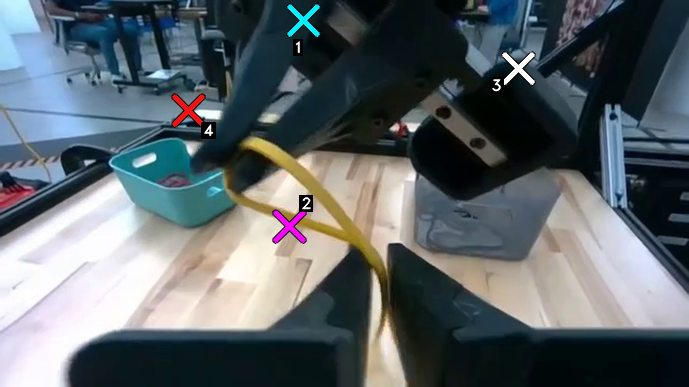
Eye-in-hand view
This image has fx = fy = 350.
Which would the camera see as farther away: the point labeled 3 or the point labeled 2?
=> The point labeled 2.
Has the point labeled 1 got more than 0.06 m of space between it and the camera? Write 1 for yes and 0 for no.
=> 1
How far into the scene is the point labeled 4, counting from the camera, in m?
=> 3.585 m.
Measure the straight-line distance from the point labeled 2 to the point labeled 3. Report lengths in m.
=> 0.330 m.
